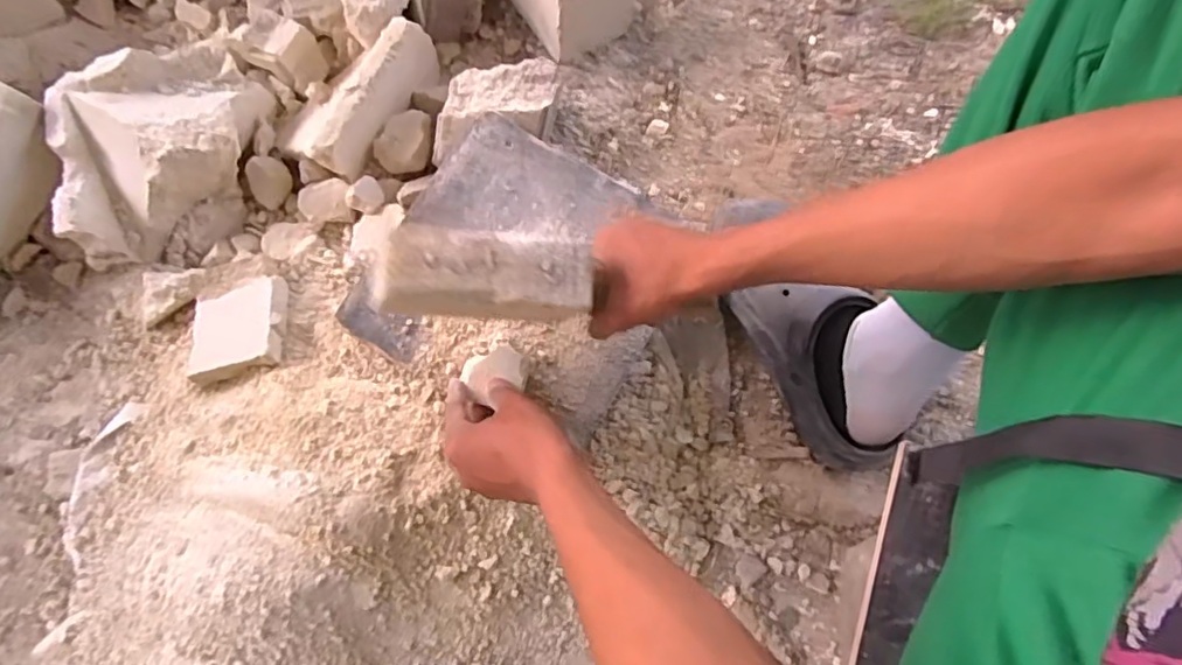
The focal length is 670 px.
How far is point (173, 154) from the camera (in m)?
0.61
